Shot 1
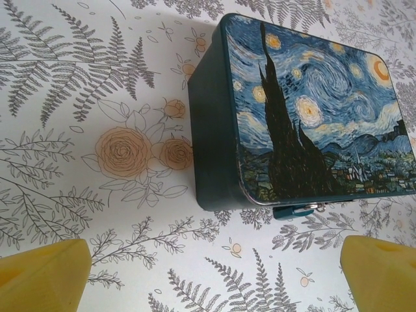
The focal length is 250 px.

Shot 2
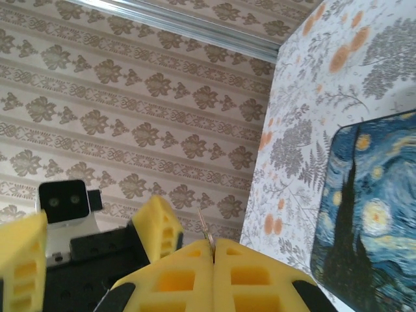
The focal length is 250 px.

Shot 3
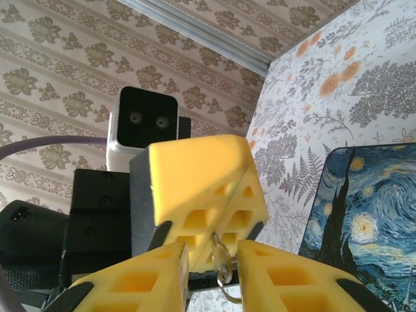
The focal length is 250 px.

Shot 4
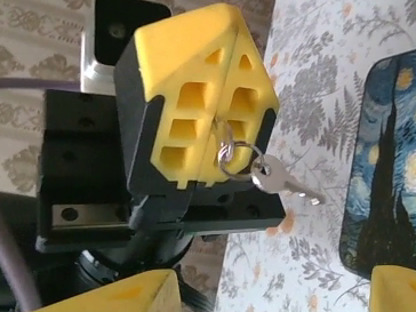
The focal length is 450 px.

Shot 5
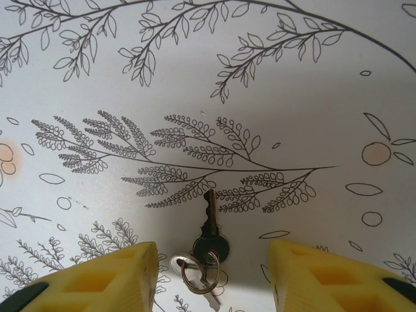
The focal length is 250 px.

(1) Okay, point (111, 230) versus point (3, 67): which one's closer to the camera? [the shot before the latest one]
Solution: Point (111, 230).
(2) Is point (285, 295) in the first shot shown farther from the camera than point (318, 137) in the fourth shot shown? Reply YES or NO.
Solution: NO.
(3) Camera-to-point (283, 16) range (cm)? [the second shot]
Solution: 60.8 centimeters.
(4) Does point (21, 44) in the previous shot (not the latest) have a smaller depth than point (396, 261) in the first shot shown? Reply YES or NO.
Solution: NO.
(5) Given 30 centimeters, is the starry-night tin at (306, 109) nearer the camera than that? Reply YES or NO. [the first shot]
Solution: YES.
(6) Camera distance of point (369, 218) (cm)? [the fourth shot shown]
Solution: 24.4 centimeters.
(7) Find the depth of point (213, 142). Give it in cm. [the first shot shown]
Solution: 16.9 centimeters.
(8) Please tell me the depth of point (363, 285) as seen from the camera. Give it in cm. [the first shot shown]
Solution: 8.2 centimeters.
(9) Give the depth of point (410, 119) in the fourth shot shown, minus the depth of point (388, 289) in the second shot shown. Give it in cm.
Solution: 8.4 centimeters.
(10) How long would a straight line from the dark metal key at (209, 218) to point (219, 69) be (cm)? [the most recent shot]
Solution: 5.2 centimeters.
